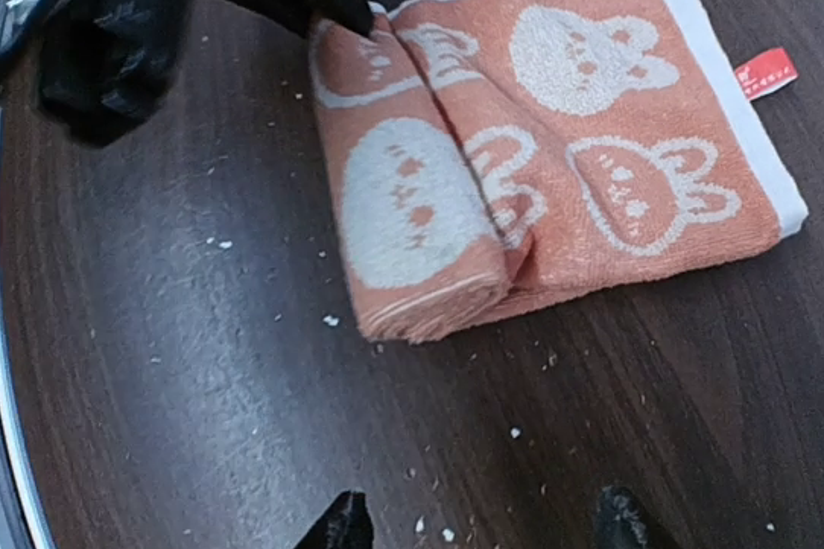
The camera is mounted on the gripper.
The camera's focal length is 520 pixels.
**Which of the towel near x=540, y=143 or the small red tag is nearest the gripper's fingertips?**
the towel

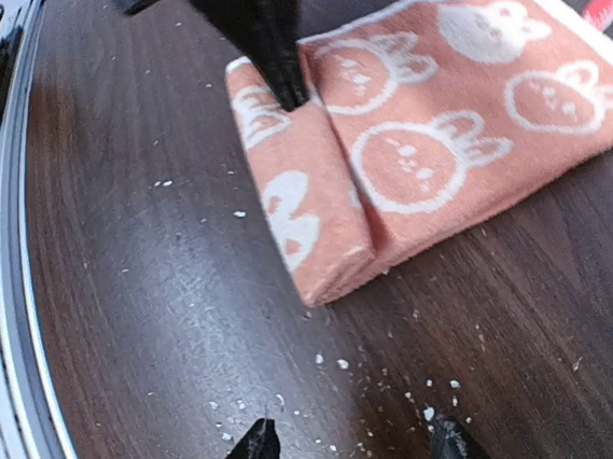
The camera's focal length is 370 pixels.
**Which of the small red tag or the towel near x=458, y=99 is nearest the gripper's fingertips?**
the towel

